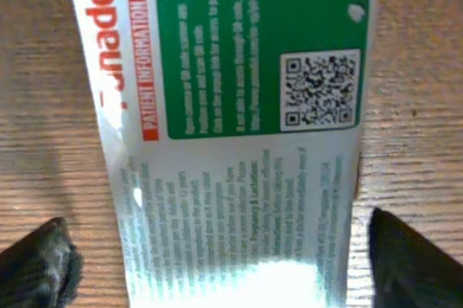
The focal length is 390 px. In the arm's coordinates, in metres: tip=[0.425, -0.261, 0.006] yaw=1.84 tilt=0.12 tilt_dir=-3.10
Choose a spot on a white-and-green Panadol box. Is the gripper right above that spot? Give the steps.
White-and-green Panadol box: at (230, 89)
Where the gripper would land: (202, 239)
Error right in the picture ~ 0.004 m
Error up in the picture ~ 0.044 m
Picture right, in the arm's axes = (cos(yaw), sin(yaw)) = (cos(1.84), sin(1.84)) = (-0.266, 0.964)
Picture up, in the arm's axes = (-sin(yaw), cos(yaw)) = (-0.964, -0.266)
Move = error right * picture right + error up * picture up = 0.004 * (-0.266, 0.964) + 0.044 * (-0.964, -0.266) = (-0.043, -0.008) m
Target = tip + move = (0.425, -0.261) + (-0.043, -0.008) = (0.382, -0.269) m
Distance to move = sqrt((-0.043)**2 + (-0.008)**2) = 0.044 m
Lined up (within 0.02 m)? 0.044 >= 0.02, so no
